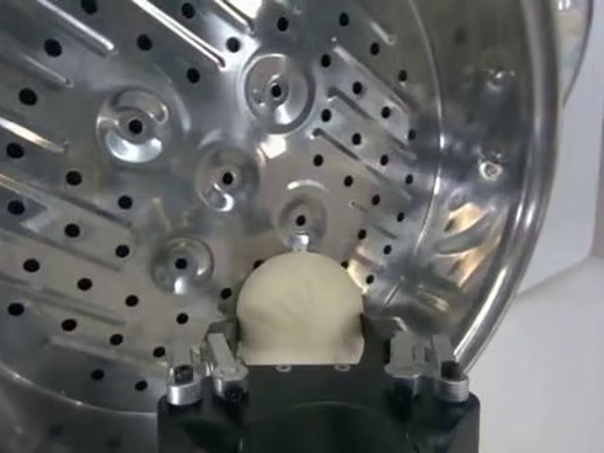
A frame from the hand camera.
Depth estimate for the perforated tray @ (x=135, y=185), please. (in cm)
The perforated tray @ (x=135, y=185) sits about 19.2 centimetres away.

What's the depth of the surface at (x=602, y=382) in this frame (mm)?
Around 453 millimetres.

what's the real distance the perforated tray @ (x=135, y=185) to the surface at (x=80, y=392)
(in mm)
Best guess: 114 millimetres.

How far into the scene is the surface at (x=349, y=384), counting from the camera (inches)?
Looks like 6.0 inches.

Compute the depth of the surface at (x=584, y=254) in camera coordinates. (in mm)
It's roughly 631 millimetres from the lens.

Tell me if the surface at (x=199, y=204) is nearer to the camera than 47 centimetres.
yes

